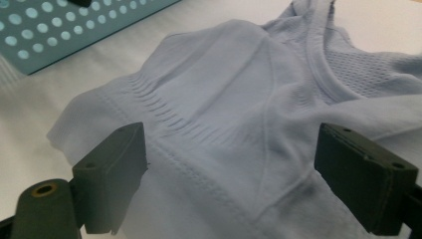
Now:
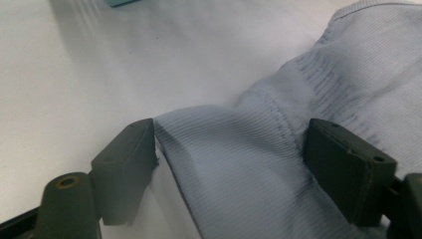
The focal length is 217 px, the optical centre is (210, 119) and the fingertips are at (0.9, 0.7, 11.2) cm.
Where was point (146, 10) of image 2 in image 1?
[54, 71]
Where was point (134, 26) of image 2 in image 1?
[44, 83]
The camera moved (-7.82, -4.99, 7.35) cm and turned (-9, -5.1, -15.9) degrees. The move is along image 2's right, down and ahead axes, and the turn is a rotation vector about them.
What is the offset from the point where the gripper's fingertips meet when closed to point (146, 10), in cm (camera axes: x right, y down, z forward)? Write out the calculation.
Match in image 1: (54, 71)
Lens distortion: small
Without the rotation = (54, 71) rotated by (9, 5.1, 15.9) degrees = (96, -2)
Shift in x = 96 - 146 = -50 px
Pixels from centre = 96 - 210 = -114 px
Depth = (focal length * move right - pixels from centre * move ahead) / shift = (217 * (-7.82) - (-114) * 7.35) / (-50) = (-1696.94 - (-837.9)) / (-50) = -859.04 / (-50) = 17.2 cm
Right of the camera = (x - centre x) * depth / focal length = (146 - 210) * 17.2 / 217 = -5.1 cm
Down from the camera = (y - centre y) * depth / focal length = (10 - 119) * 17.2 / 217 = -8.6 cm
From the fingertips = (right, down, depth) - fingertips = (-5.1, -8.6, 17.2) - (0.9, 0.7, 11.2) = (-6.0, -9.3, 6.0) cm
Would the fingertips close on that exact spot? no
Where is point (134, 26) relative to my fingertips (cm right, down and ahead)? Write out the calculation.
Match in image 1: (44, 83)
Lens distortion: small
Without the rotation = (44, 83) rotated by (9, 5.1, 15.9) degrees = (85, 8)
Shift in x = 85 - 134 = -49 px
Pixels from centre = 85 - 210 = -125 px
Depth = (focal length * move right - pixels from centre * move ahead) / shift = (217 * (-7.82) - (-125) * 7.35) / (-49) = (-1696.94 - (-918.75)) / (-49) = -778.19 / (-49) = 15.9 cm
Right of the camera = (x - centre x) * depth / focal length = (134 - 210) * 15.9 / 217 = -5.6 cm
Down from the camera = (y - centre y) * depth / focal length = (26 - 119) * 15.9 / 217 = -6.8 cm
From the fingertips = (right, down, depth) - fingertips = (-5.6, -6.8, 15.9) - (0.9, 0.7, 11.2) = (-6.5, -7.5, 4.7) cm
Would the fingertips close on that exact spot? no
